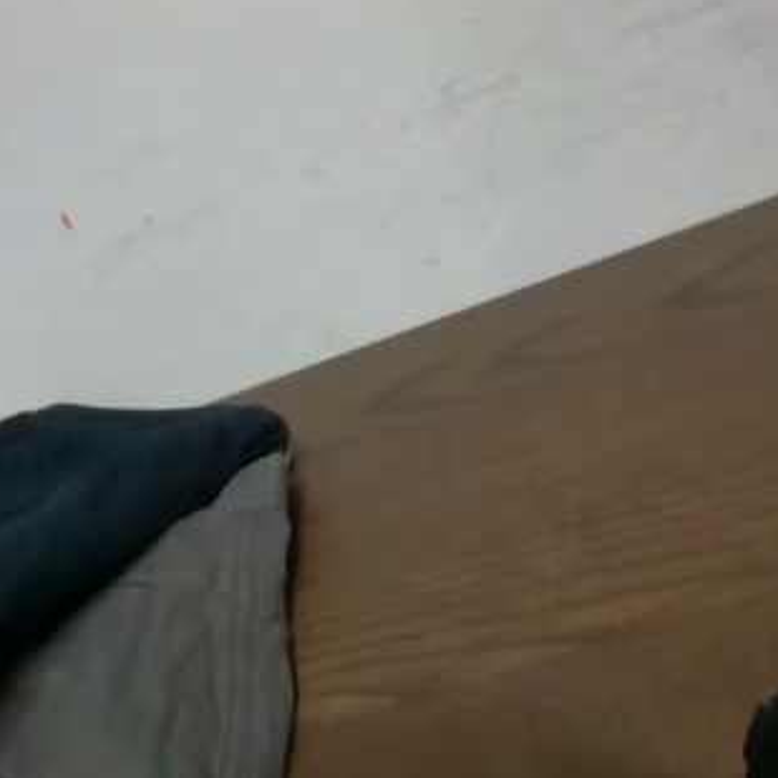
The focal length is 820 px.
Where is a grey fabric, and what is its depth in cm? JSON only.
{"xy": [139, 726], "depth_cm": 29.6}
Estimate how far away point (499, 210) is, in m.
0.581
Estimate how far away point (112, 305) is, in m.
0.605
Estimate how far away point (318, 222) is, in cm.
58.1
